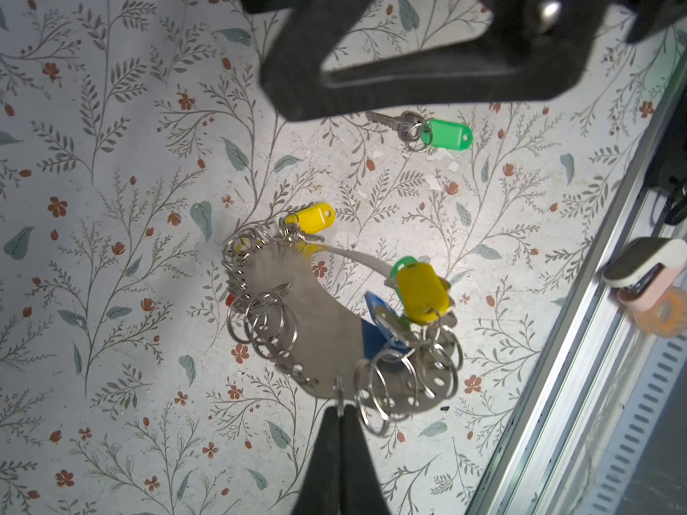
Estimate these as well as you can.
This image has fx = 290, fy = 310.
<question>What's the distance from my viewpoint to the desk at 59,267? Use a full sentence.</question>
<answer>Looking through the camera, the desk at 59,267 is about 256 mm away.</answer>
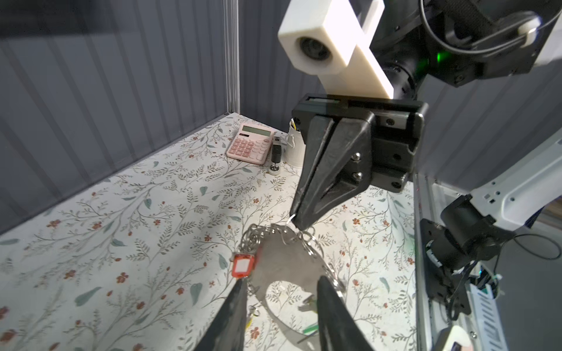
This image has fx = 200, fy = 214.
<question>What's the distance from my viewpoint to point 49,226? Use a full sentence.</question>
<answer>Looking through the camera, point 49,226 is about 377 mm away.</answer>
